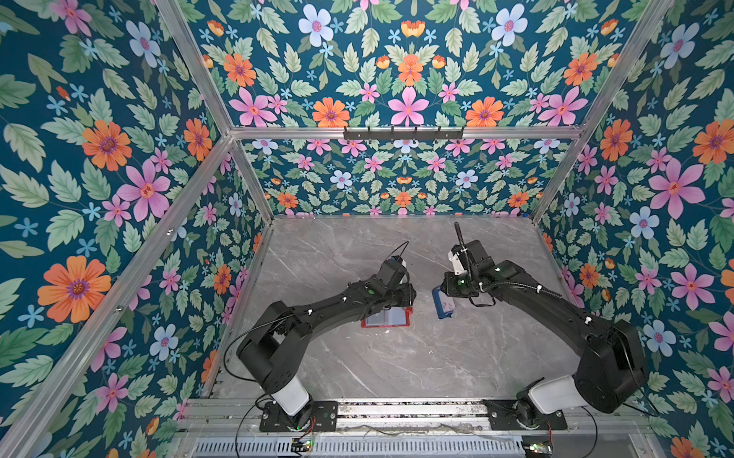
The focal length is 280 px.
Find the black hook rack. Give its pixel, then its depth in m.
(347, 135), 0.934 m
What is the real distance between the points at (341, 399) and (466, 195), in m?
0.89
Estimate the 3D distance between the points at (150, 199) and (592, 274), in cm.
130.7
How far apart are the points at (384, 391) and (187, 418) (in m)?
0.55
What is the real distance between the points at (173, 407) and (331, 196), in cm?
84.6
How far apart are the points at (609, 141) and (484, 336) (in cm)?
71.9
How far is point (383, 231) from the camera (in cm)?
118.5
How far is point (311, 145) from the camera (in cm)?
99.9
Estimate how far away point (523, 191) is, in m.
1.17
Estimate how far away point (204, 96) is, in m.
0.84
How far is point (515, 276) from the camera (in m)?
0.59
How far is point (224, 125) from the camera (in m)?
0.92
